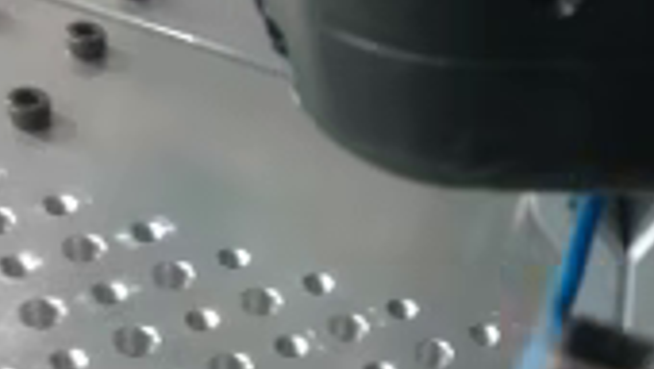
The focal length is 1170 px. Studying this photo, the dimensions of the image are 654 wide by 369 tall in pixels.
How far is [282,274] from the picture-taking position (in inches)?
10.82

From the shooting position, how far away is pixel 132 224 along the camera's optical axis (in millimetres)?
280

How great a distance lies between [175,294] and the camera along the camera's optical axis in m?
0.27

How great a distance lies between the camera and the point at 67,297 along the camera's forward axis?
26.2 centimetres

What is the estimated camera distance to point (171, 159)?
0.30 metres

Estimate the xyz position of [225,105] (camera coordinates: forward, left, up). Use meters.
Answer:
(0.314, 0.026, 0.020)

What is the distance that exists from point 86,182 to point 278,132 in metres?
0.05

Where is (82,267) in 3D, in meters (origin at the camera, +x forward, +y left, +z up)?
(0.269, 0.053, -0.019)

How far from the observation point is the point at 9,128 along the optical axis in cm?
29.7

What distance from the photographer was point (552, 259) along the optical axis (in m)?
0.29

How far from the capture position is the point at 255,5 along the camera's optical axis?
0.35 m

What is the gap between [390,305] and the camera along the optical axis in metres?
0.27

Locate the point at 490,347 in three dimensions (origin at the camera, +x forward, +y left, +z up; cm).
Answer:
(26.7, -3.7, -3.8)

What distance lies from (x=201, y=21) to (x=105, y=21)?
0.082 ft

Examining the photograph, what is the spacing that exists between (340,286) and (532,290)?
1.87 inches
